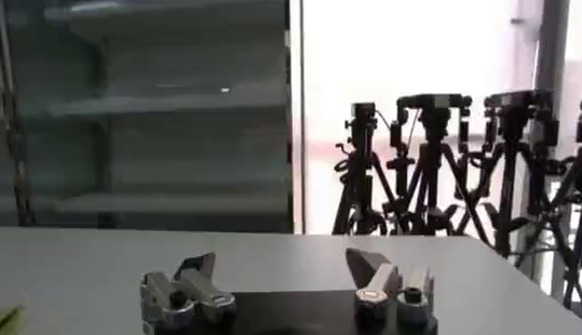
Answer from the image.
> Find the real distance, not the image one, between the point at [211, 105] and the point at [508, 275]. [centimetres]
97.5 centimetres
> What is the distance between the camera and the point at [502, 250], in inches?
51.5 inches
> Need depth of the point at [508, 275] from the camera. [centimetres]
49.8 centimetres
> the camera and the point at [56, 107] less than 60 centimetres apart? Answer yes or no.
no
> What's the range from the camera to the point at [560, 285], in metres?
1.652 metres
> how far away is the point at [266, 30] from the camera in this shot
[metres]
1.548 metres
